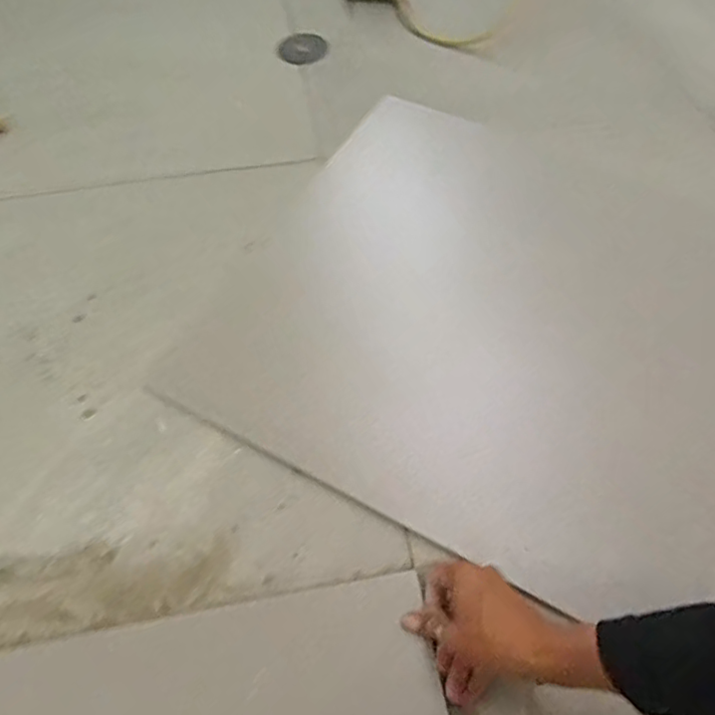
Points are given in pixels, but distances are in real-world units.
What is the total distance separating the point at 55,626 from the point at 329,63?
88.5cm

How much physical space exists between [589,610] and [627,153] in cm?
69.9

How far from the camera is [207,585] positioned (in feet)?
1.822

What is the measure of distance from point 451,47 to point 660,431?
742mm

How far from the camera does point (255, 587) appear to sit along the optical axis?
55.3 centimetres

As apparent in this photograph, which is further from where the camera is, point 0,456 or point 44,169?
point 44,169

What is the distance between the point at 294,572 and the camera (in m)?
0.562

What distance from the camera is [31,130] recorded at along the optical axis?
0.894m

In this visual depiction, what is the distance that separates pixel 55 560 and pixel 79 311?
0.297 m

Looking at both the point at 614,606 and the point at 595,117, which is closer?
the point at 614,606

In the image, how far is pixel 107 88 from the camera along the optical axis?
3.206ft

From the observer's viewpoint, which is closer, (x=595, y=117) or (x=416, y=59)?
(x=595, y=117)

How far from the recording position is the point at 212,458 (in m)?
0.615

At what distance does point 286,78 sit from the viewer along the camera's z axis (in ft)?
3.158

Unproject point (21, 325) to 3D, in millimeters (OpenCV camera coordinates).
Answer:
(-407, -39, 703)

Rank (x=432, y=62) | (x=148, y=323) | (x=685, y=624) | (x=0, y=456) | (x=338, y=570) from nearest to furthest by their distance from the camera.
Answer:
(x=685, y=624) < (x=338, y=570) < (x=0, y=456) < (x=148, y=323) < (x=432, y=62)

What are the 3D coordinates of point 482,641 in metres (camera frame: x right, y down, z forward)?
(0.094, 0.213, 0.435)

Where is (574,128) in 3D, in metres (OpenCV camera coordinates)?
(0.354, -0.374, 0.949)

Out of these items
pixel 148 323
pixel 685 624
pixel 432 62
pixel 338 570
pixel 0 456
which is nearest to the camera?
pixel 685 624

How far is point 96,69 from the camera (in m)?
0.984

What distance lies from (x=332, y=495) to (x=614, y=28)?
985mm

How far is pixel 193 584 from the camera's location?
55.5 cm

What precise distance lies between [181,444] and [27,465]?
16.3 centimetres
